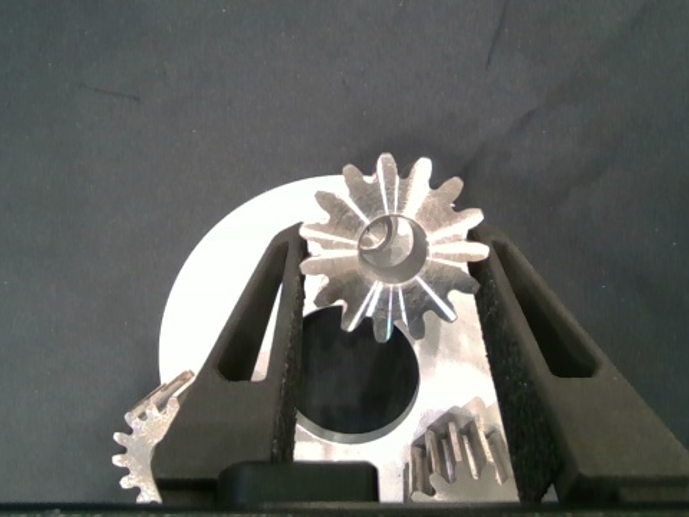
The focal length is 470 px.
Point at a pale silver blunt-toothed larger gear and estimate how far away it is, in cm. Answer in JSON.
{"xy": [391, 249], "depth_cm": 10.4}
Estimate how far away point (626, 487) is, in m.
0.06
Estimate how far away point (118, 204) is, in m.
0.17
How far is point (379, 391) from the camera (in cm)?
16.8
